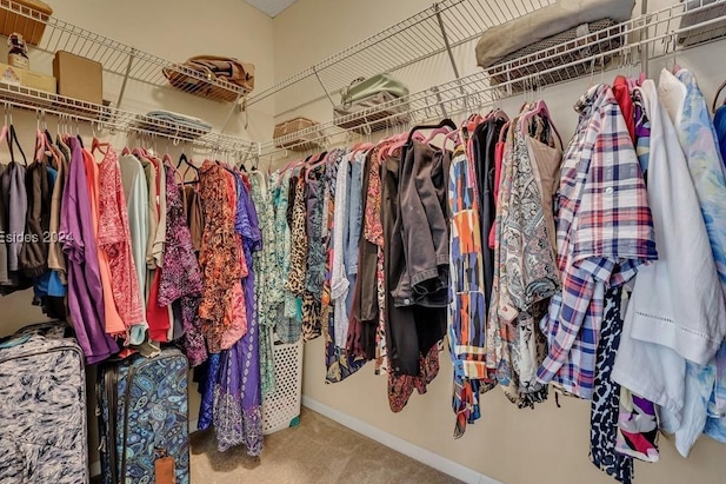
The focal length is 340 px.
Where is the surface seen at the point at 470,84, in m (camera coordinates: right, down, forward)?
(0.42, -0.63, 1.36)

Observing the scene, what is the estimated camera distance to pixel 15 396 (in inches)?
44.5

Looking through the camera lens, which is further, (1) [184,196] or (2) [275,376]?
(2) [275,376]

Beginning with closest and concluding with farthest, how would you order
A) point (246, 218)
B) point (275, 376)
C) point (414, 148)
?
point (414, 148) → point (246, 218) → point (275, 376)

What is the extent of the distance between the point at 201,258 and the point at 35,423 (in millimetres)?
794

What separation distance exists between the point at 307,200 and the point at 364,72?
970 mm

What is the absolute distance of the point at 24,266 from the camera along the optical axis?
1.13 m

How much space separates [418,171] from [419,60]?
0.93m

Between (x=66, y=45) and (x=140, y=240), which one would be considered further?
(x=66, y=45)

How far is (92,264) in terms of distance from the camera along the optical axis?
49.5 inches

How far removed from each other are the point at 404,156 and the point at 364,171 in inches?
7.6

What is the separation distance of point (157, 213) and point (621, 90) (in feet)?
5.37

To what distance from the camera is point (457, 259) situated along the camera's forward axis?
37.7 inches

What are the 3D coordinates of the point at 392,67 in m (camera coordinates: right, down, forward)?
(0.15, -0.92, 1.80)

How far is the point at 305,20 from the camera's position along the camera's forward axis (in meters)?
2.23

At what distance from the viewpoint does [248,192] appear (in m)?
1.69

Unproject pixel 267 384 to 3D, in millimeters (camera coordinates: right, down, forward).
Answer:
(-509, 759, 1821)

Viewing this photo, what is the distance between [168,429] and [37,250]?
0.89m

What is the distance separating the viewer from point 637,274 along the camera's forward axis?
0.76 meters

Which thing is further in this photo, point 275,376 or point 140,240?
point 275,376

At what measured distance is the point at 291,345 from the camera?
6.95ft

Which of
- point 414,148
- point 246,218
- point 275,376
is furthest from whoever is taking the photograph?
point 275,376

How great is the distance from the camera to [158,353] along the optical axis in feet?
4.91
